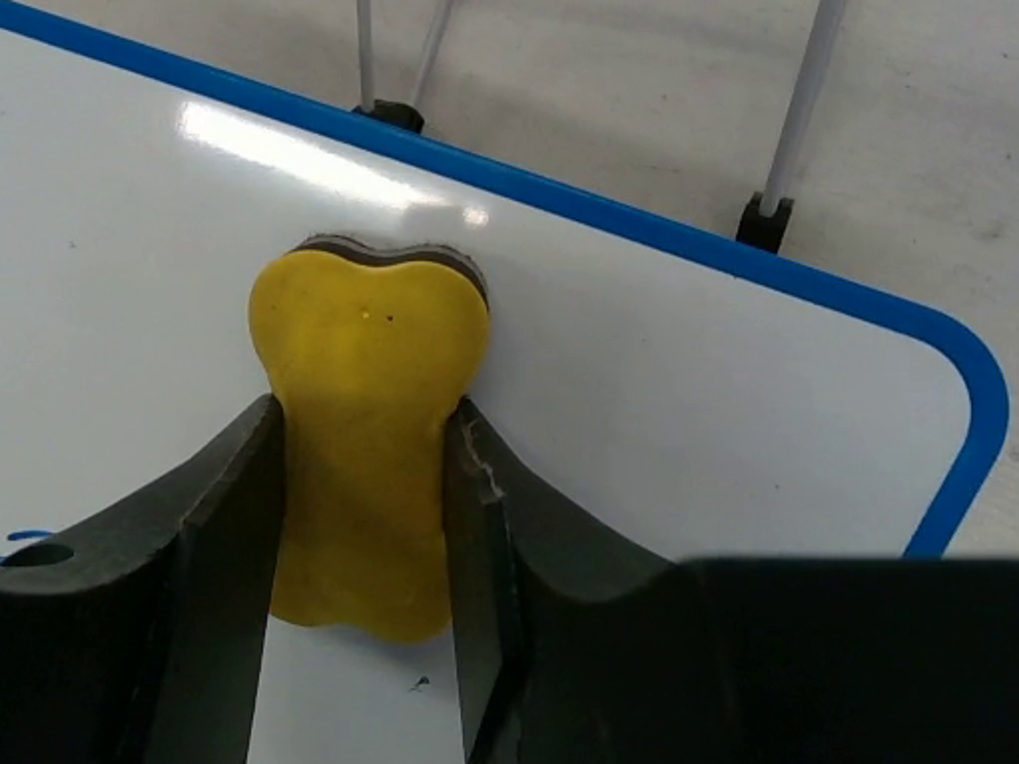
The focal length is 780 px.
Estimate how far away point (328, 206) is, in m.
0.143
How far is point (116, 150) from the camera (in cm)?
14.9
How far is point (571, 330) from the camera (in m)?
0.140
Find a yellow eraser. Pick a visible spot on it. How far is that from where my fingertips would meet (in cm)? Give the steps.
Where the fingertips would meet: pixel (366, 416), depth ~ 14.9 cm
Yellow eraser: pixel (369, 346), depth ~ 12.9 cm
Ahead = object depth - fingertip depth = 12.9 - 14.9 = -2.0 cm
Right of the fingertips ~ 0.1 cm
Down from the fingertips ~ -1.4 cm
Distance = sqrt(ahead**2 + right**2 + down**2) = sqrt((-2.0)**2 + 0.1**2 + (-1.4)**2) = 2.4 cm
